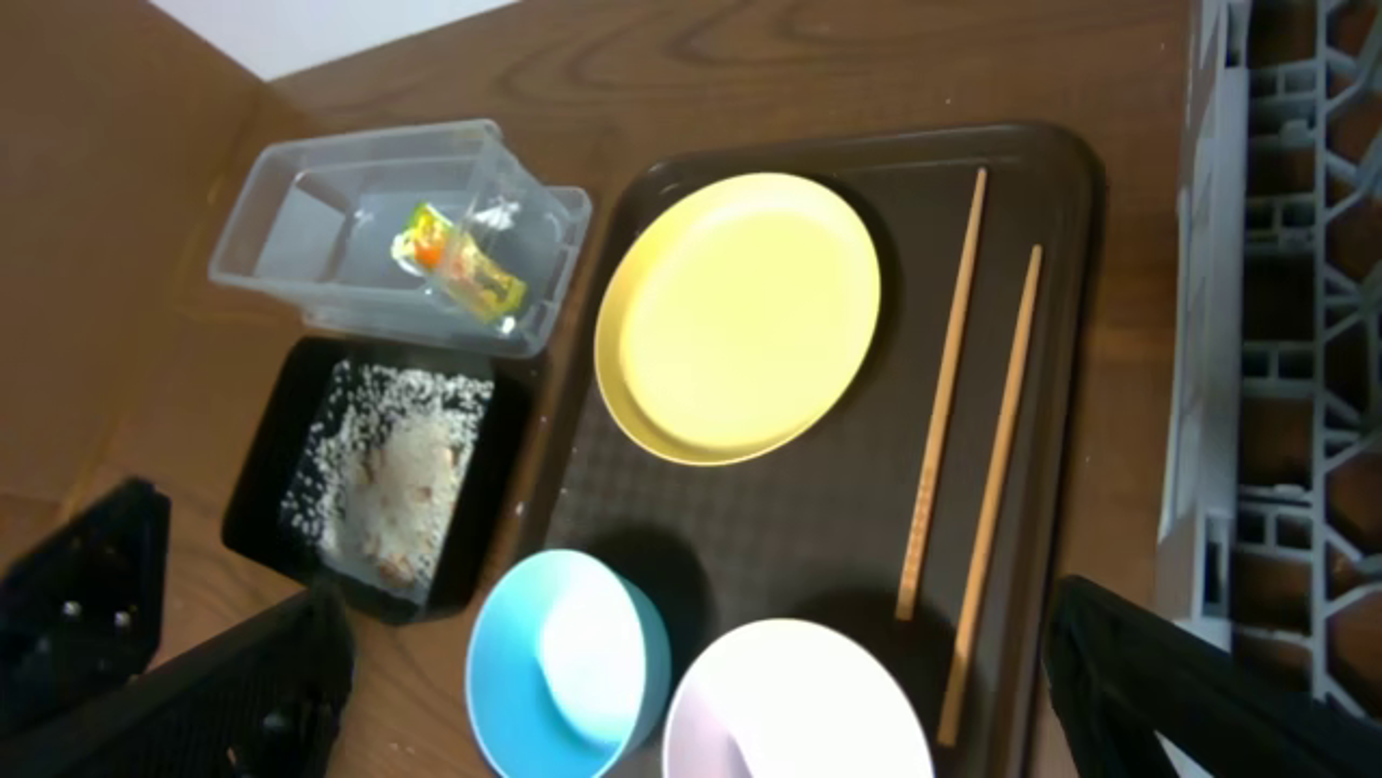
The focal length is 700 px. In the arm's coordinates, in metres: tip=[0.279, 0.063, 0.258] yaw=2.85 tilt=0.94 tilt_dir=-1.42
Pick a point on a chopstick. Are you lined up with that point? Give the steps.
Chopstick: at (953, 705)
Where the gripper would land if lowered straight down: (988, 665)
Gap right in the image ≈ -0.016 m
Gap up in the image ≈ -0.016 m
Image right, in the arm's axes = (cos(yaw), sin(yaw)) = (cos(2.85), sin(2.85)) = (-0.958, 0.287)
Image up, in the arm's axes = (-sin(yaw), cos(yaw)) = (-0.287, -0.958)
Move = gap right × image right + gap up × image up = -0.016 × (-0.958, 0.287) + (-0.016) × (-0.287, -0.958) = (0.020, 0.011) m
Target = tip + move = (0.279, 0.063) + (0.020, 0.011) = (0.299, 0.074) m
Length of the move = √(0.020² + 0.011²) = 0.023 m
Lined up (within 0.02 m)? 0.023 ≥ 0.02, so no
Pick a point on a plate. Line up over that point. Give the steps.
Plate: at (737, 323)
Where the gripper would land if lowered straight down: (988, 665)
Gap right in the image ≈ -0.114 m
Gap up in the image ≈ 0.192 m
Image right, in the arm's axes = (cos(yaw), sin(yaw)) = (cos(2.85), sin(2.85)) = (-0.958, 0.287)
Image up, in the arm's axes = (-sin(yaw), cos(yaw)) = (-0.287, -0.958)
Move = gap right × image right + gap up × image up = -0.114 × (-0.958, 0.287) + 0.192 × (-0.287, -0.958) = (0.054, -0.217) m
Target = tip + move = (0.279, 0.063) + (0.054, -0.217) = (0.333, -0.154) m
Length of the move = √(0.054² + (-0.217)²) = 0.224 m
Lined up already (within 0.02 m)? 0.224 ≥ 0.02, so no
